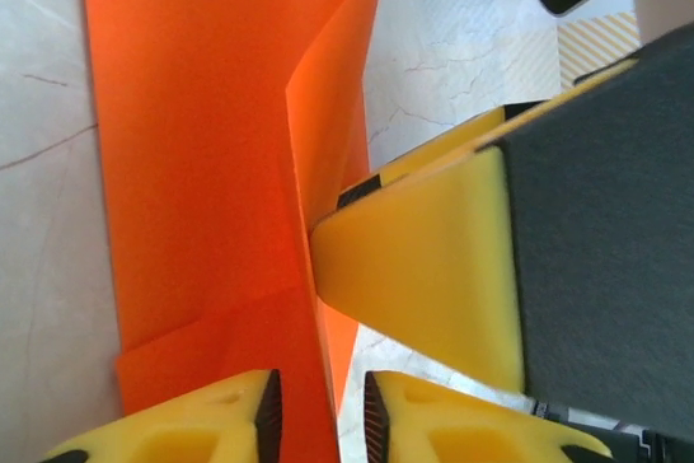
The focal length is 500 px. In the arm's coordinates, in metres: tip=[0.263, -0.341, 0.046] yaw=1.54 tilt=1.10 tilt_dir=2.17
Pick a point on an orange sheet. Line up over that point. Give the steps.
Orange sheet: at (230, 8)
Spot straight below the gripper: (322, 396)
Gap right in the picture ≈ -0.004 m
Gap up in the picture ≈ 0.079 m
Picture right, in the arm's axes = (cos(yaw), sin(yaw)) = (cos(1.54), sin(1.54)) = (0.031, 1.000)
Picture up, in the arm's axes = (-sin(yaw), cos(yaw)) = (-1.000, 0.031)
Move = gap right · picture right + gap up · picture up = -0.004 · (0.031, 1.000) + 0.079 · (-1.000, 0.031) = (-0.079, -0.002) m
Target = tip + move = (0.263, -0.341) + (-0.079, -0.002) = (0.184, -0.343) m
Length of the move = √((-0.079)² + (-0.002)²) = 0.079 m
Lined up before moving (within 0.02 m)? 0.079 ≥ 0.02, so no
